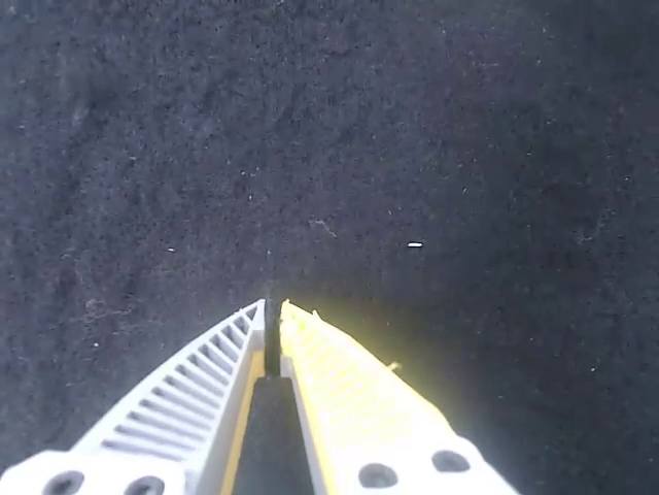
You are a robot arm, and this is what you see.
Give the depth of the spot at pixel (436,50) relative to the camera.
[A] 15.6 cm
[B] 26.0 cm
A
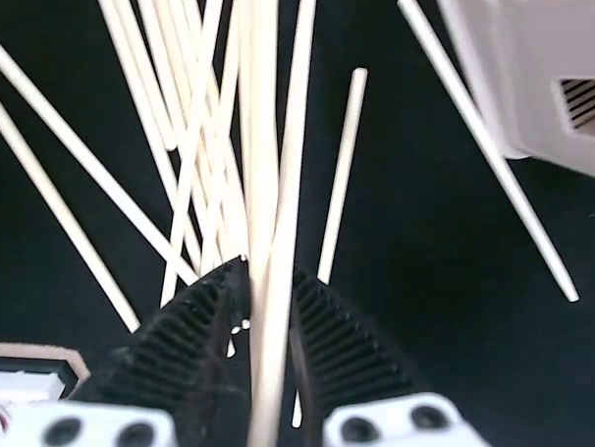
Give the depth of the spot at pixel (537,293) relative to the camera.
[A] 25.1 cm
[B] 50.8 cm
A
